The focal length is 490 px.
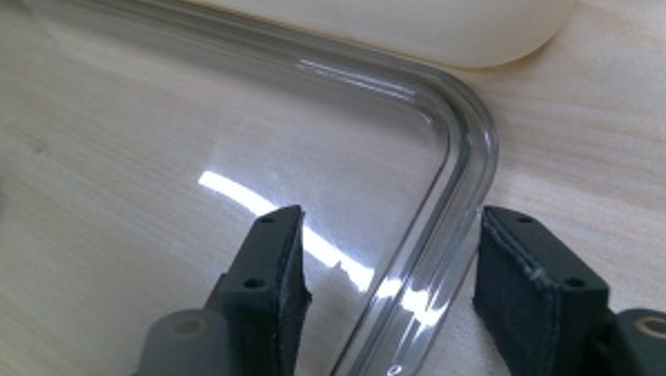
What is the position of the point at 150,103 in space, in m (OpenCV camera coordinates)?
(-0.060, -0.028, 0.162)

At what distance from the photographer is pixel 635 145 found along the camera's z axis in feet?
0.387

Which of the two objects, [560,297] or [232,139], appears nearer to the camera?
[560,297]

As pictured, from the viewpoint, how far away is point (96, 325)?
126 millimetres

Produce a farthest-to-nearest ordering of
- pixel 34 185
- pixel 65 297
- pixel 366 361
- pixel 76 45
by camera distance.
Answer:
pixel 76 45 > pixel 34 185 > pixel 65 297 > pixel 366 361

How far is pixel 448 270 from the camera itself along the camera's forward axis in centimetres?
11.2

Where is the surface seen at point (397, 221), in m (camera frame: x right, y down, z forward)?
(0.016, 0.009, 0.121)

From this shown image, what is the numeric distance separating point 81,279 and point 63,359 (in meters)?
0.022

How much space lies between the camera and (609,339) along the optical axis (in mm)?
67

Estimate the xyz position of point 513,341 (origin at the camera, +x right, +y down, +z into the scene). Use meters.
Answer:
(0.030, 0.026, 0.078)

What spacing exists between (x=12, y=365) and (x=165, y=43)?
0.367 ft

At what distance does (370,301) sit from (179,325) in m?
0.056

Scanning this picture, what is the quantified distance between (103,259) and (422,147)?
0.093 m

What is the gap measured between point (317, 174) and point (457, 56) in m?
0.050

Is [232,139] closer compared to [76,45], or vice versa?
[232,139]

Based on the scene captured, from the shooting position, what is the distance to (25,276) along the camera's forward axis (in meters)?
0.140

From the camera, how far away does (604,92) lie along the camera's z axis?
127 mm

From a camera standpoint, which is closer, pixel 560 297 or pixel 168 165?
pixel 560 297

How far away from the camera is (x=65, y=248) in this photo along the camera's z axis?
0.463 feet

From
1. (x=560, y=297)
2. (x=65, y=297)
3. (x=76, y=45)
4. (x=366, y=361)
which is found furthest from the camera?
(x=76, y=45)

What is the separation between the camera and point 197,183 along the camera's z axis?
0.142 m

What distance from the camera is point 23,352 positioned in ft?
0.419

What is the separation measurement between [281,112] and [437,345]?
0.267 ft
